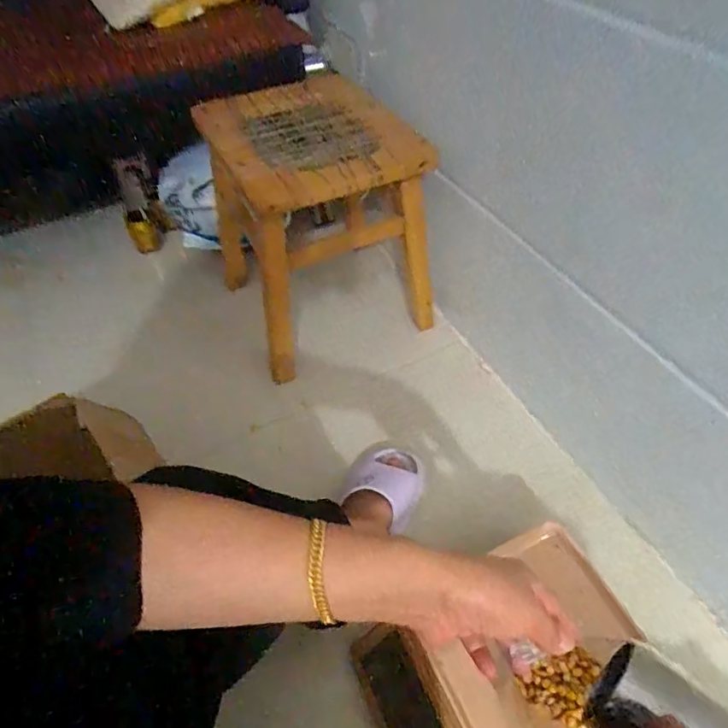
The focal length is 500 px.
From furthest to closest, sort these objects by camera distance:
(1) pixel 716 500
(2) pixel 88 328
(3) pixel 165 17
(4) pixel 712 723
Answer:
1. (2) pixel 88 328
2. (3) pixel 165 17
3. (1) pixel 716 500
4. (4) pixel 712 723

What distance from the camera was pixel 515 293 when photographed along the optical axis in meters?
0.930

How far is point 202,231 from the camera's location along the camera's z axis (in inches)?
42.38

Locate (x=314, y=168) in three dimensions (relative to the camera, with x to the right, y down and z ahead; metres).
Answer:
(-0.073, -0.284, 0.732)

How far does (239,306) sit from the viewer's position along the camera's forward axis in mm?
1205

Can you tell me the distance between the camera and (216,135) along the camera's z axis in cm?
85.7

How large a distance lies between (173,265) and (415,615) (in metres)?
1.065

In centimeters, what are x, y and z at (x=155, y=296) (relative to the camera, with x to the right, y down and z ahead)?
(-51.9, -16.9, 124.9)

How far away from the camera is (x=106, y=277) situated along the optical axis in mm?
1248

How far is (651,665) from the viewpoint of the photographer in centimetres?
44.0

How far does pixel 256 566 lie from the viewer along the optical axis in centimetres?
29.6

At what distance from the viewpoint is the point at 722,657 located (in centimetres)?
67.3

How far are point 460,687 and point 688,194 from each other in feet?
2.278

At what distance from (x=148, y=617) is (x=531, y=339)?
0.798m

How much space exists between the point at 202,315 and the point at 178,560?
103.6 centimetres

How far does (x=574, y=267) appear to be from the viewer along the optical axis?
2.733ft

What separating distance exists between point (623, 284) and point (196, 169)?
78.3 cm

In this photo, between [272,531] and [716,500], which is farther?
[716,500]

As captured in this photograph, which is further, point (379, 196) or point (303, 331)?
point (303, 331)

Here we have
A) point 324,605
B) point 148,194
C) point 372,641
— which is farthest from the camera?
point 148,194

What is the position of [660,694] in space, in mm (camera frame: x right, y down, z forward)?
(254, 282, 429)

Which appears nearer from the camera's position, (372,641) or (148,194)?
(372,641)

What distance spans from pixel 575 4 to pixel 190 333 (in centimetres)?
105.2
